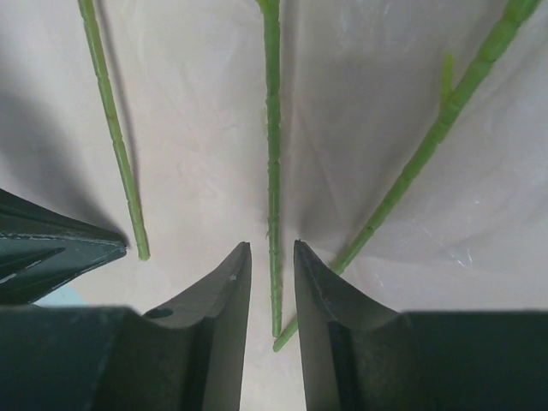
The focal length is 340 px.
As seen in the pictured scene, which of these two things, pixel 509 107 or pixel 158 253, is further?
pixel 158 253

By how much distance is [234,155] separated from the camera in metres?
0.167

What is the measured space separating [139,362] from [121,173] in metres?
0.182

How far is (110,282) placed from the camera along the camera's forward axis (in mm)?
277

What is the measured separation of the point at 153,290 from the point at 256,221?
0.420 feet

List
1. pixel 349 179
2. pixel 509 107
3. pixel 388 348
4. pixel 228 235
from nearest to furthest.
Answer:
pixel 388 348 → pixel 509 107 → pixel 349 179 → pixel 228 235

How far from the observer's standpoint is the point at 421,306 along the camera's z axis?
0.173 meters

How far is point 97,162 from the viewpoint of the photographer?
208 mm

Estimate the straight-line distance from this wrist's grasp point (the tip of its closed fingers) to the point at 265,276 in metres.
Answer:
0.061

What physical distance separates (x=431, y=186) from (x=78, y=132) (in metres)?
0.199

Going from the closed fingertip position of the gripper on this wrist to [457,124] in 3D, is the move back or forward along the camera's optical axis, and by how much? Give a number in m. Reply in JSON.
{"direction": "back", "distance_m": 0.027}

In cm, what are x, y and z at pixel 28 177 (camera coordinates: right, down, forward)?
(-18.8, -2.5, 24.4)

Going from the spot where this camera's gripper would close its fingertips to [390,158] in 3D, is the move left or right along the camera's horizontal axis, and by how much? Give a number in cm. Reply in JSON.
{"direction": "right", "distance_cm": 4.7}

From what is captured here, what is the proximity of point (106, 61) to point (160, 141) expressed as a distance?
4.6 cm

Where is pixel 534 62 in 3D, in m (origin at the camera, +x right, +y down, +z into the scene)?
(0.079, -0.047, 0.105)

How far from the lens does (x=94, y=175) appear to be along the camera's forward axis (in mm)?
215

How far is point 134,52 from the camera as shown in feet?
0.517

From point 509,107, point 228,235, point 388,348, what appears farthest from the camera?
point 228,235

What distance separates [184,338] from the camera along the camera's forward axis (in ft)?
0.142

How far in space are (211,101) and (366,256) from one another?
107mm

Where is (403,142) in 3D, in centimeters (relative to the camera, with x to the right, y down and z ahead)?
(4.9, -2.8, 13.4)

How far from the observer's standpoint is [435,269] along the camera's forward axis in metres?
0.158

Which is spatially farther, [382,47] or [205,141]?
[205,141]

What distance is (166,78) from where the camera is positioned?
159mm

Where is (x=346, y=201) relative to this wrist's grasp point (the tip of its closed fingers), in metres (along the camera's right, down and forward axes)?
(0.032, -0.022, 0.010)

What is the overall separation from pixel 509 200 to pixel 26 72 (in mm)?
256

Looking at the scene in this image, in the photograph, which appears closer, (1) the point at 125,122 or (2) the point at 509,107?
(2) the point at 509,107
